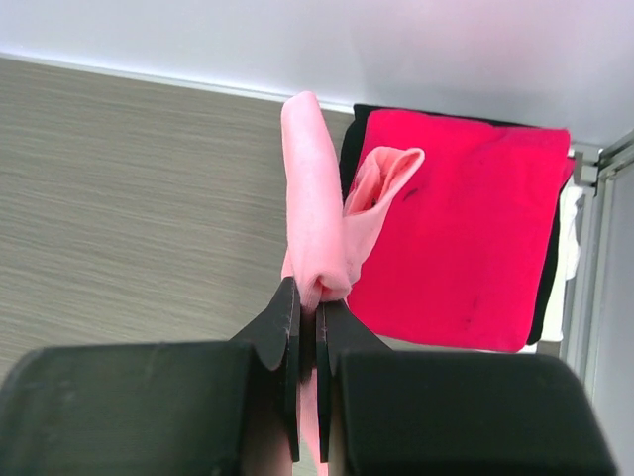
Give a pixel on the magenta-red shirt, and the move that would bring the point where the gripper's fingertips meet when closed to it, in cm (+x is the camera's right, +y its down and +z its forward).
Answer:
[466,229], offset (15.1, -2.6, 24.0)

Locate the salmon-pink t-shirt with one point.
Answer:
(311, 188)

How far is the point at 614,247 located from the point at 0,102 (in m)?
0.92

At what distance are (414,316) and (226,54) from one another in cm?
40.6

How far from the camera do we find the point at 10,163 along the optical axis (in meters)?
0.59

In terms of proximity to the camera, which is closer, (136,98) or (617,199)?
(617,199)

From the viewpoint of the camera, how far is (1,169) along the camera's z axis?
0.59 meters

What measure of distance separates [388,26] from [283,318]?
0.39 meters

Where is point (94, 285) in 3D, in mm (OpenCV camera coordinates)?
(-310, 66, 534)

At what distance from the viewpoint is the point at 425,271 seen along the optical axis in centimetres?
38.7

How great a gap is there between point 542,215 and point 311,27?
0.31 m

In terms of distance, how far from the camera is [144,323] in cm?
51.5

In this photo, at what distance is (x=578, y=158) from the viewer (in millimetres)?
495

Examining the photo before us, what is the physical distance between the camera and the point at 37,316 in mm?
532

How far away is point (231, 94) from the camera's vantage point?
0.58 metres

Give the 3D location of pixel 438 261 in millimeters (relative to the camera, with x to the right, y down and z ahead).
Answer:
(120, 24, 388)

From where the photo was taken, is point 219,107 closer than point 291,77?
No

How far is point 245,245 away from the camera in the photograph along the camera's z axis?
1.720 ft
